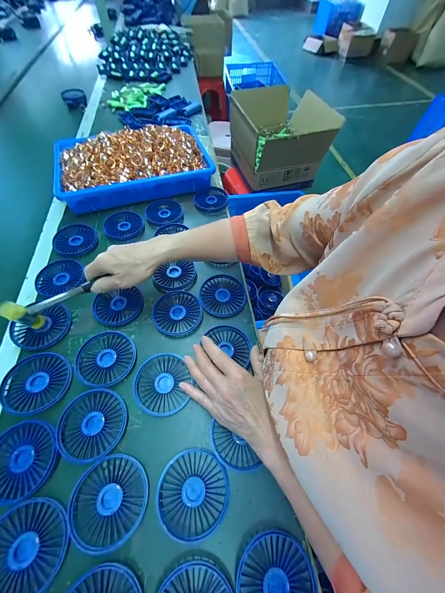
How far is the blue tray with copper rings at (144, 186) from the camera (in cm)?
57.5
